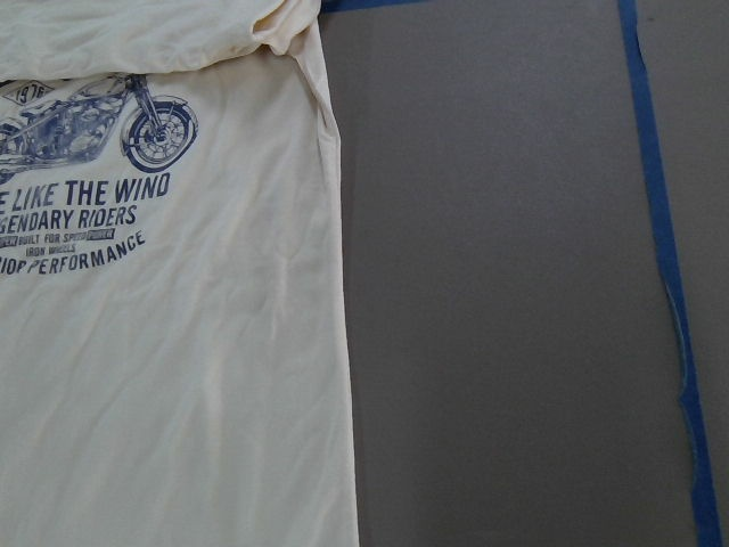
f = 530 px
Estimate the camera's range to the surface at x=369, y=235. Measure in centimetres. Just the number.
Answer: 29.6
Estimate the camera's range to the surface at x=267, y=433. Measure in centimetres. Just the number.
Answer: 26.8
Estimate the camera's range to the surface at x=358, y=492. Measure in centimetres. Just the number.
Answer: 25.4
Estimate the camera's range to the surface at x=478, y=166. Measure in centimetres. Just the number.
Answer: 29.8
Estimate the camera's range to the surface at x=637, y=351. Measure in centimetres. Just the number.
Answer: 25.4
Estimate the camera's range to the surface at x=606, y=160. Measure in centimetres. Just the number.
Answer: 28.7
